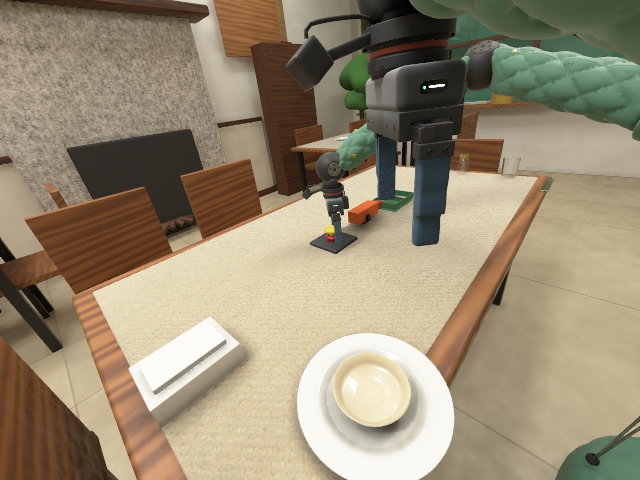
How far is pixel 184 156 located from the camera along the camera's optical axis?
110.37 inches

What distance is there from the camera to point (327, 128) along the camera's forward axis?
15.265ft

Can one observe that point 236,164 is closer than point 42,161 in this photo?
Yes

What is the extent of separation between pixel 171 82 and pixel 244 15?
1.324 metres

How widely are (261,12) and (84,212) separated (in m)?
3.363

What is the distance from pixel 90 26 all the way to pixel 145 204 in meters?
1.923

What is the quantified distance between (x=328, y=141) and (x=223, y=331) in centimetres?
278.7

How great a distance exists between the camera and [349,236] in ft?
2.973

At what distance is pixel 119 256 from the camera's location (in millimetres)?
1338

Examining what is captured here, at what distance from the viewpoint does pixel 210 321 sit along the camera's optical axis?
1.847 ft

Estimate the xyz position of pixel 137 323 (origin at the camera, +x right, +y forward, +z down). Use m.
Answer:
(-0.446, 0.652, 0.204)

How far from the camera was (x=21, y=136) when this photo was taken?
1993 millimetres

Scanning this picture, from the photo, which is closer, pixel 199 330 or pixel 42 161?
pixel 199 330

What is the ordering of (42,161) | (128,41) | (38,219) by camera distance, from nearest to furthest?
(38,219) < (42,161) < (128,41)

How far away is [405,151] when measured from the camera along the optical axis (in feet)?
11.533

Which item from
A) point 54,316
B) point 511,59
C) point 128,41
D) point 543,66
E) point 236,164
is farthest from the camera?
point 128,41

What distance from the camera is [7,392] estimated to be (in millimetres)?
446

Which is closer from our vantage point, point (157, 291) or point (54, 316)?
point (157, 291)

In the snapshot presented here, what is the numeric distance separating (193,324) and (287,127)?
3.316 meters

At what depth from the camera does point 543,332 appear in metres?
1.365

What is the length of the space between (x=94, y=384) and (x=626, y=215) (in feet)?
13.274

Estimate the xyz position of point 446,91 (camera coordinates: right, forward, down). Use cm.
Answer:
(8.6, 18.1, -10.1)

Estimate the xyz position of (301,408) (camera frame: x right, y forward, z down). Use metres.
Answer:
(-0.029, 0.415, 0.263)
